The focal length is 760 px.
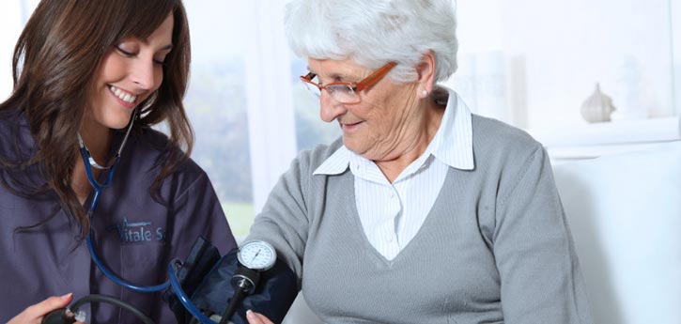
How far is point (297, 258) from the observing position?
5.15ft

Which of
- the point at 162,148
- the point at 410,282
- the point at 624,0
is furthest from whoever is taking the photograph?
the point at 624,0

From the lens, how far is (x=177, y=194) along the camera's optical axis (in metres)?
1.83

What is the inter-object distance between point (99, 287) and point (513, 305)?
0.92 meters

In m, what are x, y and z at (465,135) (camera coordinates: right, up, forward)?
(0.24, 0.05, 1.47)

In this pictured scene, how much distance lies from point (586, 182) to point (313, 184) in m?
0.55

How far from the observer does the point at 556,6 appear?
3156 mm

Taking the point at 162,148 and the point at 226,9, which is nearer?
the point at 162,148

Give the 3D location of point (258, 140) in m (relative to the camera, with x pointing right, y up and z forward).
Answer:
(-0.42, 0.11, 3.89)

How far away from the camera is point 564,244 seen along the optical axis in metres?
1.32

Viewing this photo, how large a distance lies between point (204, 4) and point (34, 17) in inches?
87.5

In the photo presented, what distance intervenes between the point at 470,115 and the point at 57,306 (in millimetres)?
860

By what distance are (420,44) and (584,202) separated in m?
0.45

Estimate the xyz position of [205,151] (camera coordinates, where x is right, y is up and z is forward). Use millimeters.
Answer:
(-705, 54, 3986)

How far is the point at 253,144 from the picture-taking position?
3893 mm

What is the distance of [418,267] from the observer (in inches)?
55.6

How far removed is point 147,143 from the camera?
1833mm

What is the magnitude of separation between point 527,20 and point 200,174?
6.25ft

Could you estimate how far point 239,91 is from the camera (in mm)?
3932

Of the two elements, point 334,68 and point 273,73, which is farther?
point 273,73

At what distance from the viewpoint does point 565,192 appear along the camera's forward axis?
1534mm

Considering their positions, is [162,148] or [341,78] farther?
[162,148]

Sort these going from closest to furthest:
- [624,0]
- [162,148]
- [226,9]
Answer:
1. [162,148]
2. [624,0]
3. [226,9]
